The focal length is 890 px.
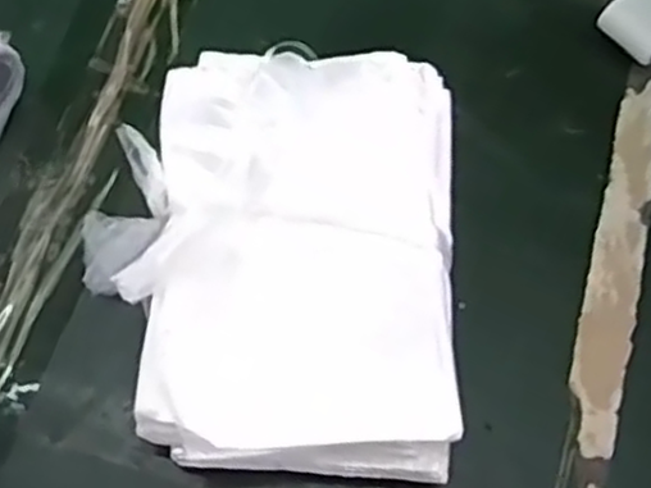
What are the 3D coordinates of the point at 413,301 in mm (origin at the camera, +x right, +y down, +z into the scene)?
(42, 28, 438)

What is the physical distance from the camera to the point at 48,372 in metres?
0.47

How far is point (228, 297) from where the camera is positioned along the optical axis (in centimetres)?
42.4

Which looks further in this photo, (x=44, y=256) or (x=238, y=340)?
(x=44, y=256)

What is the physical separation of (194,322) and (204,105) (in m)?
0.13

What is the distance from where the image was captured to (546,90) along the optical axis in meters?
0.54

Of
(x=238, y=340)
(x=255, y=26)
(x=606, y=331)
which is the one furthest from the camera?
(x=255, y=26)

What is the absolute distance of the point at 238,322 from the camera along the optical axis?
0.42 metres

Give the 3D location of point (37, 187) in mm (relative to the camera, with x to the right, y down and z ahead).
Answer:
(-172, -34, 518)

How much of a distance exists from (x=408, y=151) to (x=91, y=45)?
0.738 feet

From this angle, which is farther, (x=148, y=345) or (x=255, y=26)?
(x=255, y=26)

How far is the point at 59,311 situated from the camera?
481 mm

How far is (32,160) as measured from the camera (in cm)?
52.7

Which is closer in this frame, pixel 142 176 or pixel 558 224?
pixel 142 176

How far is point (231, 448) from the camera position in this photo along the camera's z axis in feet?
1.33

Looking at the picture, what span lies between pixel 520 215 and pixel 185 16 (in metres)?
0.24

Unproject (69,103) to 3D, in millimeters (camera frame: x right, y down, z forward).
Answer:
(-160, -88, 543)

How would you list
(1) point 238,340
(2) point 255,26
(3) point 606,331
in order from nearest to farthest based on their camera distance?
(1) point 238,340 → (3) point 606,331 → (2) point 255,26

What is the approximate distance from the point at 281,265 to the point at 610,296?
0.609ft

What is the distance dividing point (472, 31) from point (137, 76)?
0.676 ft

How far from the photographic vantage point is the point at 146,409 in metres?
0.41

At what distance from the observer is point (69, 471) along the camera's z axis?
0.45 m

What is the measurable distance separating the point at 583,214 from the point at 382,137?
126 mm
